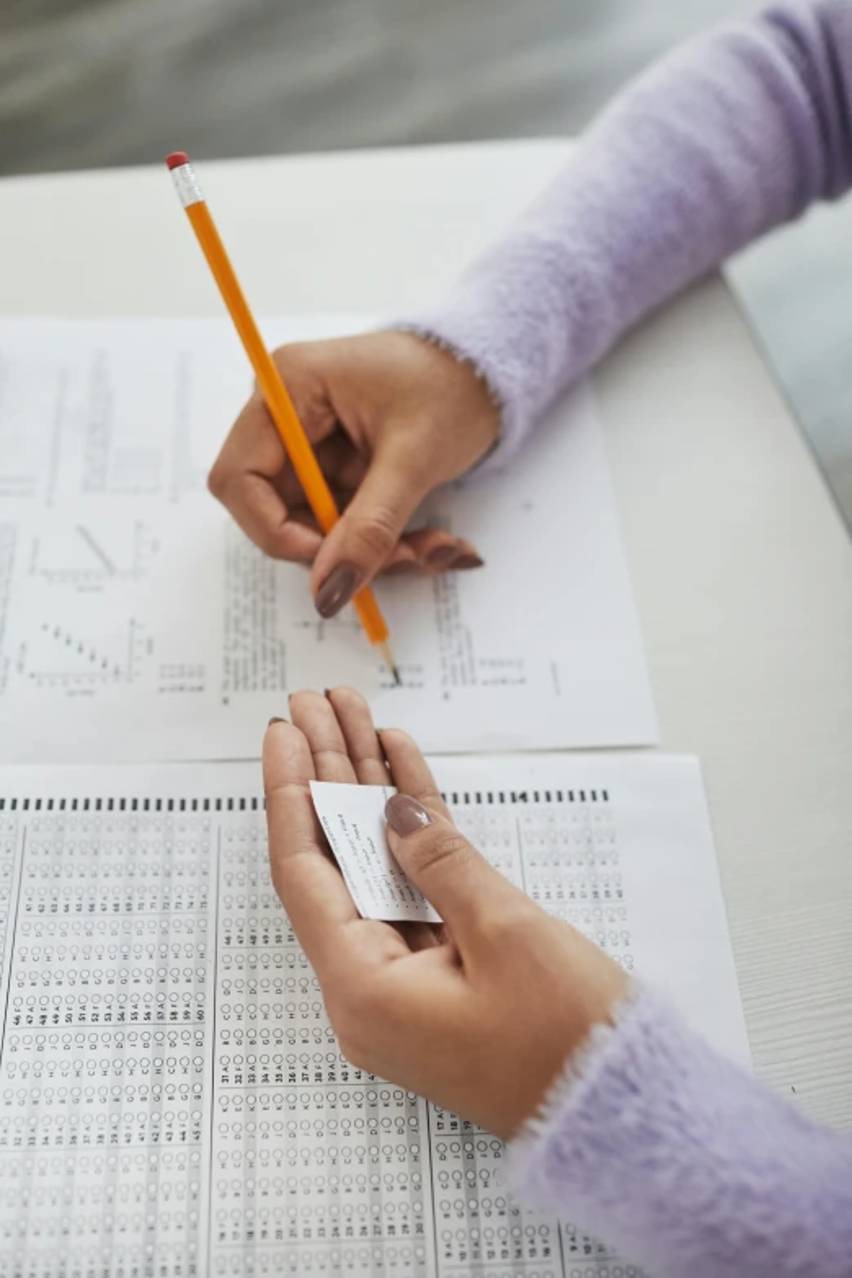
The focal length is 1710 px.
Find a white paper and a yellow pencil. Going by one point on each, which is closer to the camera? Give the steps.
White paper: pixel (368, 852), depth ≈ 47.8 cm
Yellow pencil: pixel (270, 386), depth ≈ 52.9 cm
Depths: 47.8 < 52.9
Closer to the camera: white paper
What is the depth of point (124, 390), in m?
0.590
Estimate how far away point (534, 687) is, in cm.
53.9
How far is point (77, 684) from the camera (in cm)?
52.9
